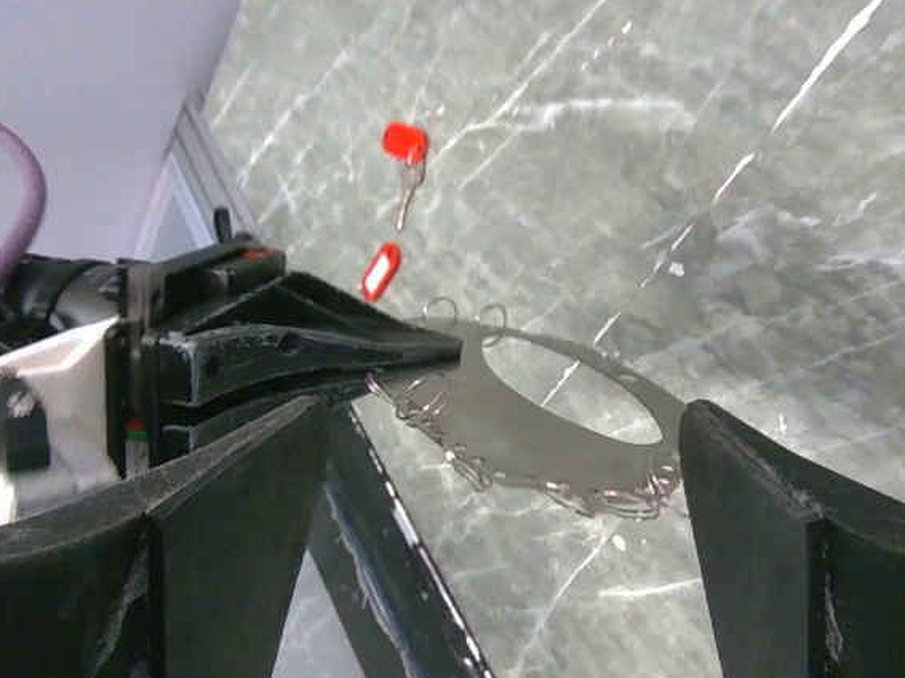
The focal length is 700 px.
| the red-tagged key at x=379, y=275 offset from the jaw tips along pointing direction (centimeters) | 25.9 |
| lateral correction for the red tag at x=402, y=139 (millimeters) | 83 to the left |
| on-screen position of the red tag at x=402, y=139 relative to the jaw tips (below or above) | above |
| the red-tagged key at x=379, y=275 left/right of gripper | left |
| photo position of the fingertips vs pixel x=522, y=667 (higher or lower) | higher |
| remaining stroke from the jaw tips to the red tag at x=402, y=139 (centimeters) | 31.8 |
